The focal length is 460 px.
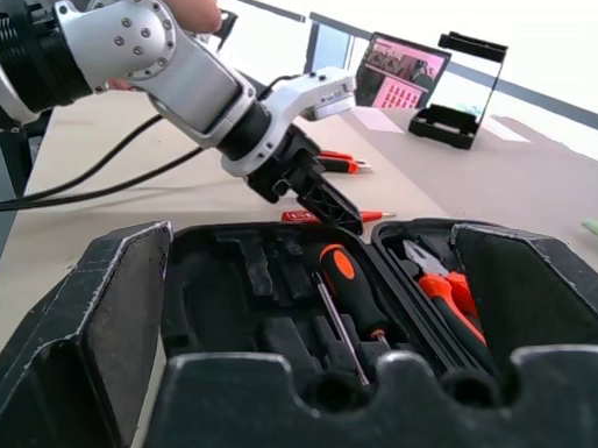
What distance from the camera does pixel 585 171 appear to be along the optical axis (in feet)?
2.22

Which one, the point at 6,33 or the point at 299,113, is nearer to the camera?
the point at 6,33

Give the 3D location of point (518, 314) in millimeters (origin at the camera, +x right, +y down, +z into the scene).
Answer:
(38, 16, 80)

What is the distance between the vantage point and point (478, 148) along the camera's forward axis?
2.288ft

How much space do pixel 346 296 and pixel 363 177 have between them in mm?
258

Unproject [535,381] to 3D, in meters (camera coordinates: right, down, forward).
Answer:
(0.026, 0.017, 0.050)

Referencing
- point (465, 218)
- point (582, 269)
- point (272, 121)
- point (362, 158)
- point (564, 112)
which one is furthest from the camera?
point (564, 112)

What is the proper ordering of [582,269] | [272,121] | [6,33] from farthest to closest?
[272,121] → [6,33] → [582,269]

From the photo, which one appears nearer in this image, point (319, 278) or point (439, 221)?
point (319, 278)

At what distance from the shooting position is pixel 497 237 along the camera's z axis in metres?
0.09

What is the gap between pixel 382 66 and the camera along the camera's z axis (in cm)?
108.7

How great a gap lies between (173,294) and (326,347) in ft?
0.29

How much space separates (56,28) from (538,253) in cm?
28.7

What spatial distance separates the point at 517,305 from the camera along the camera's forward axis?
8.0cm

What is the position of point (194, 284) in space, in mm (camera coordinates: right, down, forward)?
(-65, 38, 286)

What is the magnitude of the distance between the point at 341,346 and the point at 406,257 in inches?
4.51

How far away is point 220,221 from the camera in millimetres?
378

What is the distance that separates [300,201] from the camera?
1.181 ft

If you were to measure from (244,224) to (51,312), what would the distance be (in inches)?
10.27

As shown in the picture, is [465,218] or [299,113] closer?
[299,113]

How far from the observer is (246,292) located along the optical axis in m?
0.29

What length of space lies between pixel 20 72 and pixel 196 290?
0.17 metres

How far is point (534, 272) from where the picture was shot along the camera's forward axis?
0.07m
